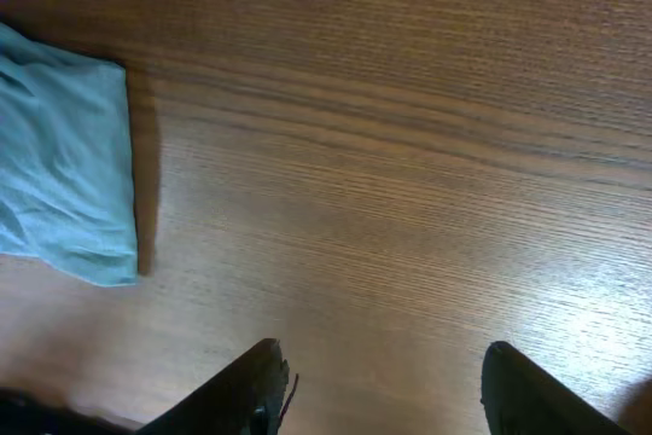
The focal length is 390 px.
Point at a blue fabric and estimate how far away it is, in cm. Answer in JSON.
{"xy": [65, 145], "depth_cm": 22.7}
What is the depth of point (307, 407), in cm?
30.8
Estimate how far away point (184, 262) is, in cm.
27.7
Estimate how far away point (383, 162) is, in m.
0.216
